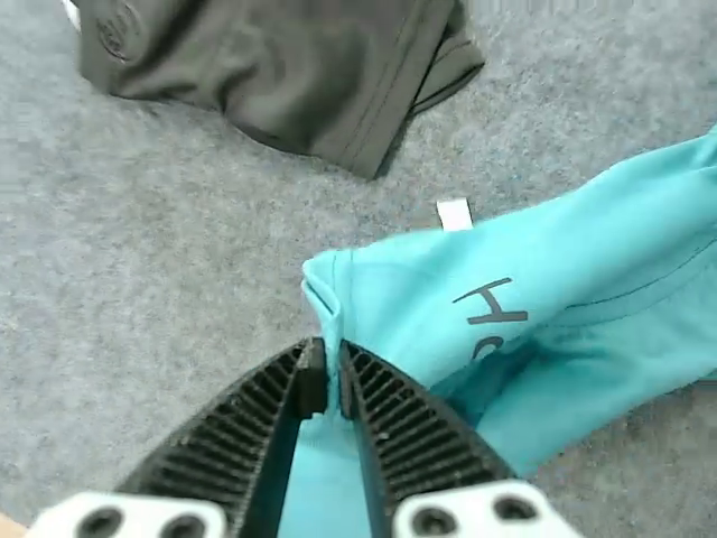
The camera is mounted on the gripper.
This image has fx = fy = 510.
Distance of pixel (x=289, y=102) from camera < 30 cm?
Yes
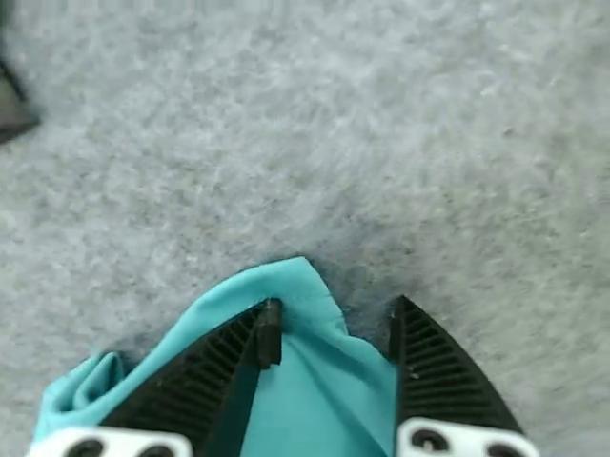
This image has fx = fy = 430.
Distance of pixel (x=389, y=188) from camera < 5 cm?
No
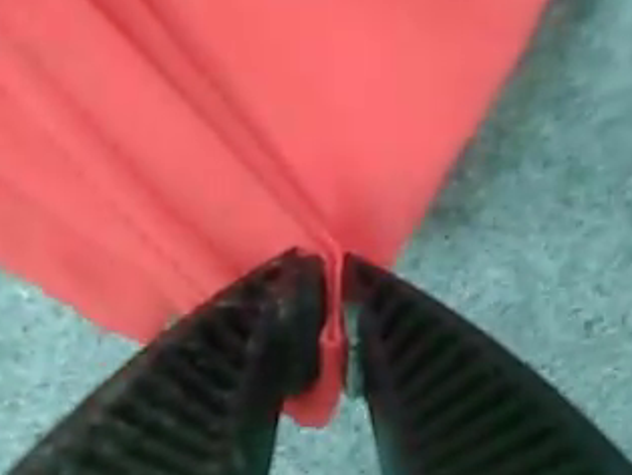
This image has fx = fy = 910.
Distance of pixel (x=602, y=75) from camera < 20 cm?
Yes
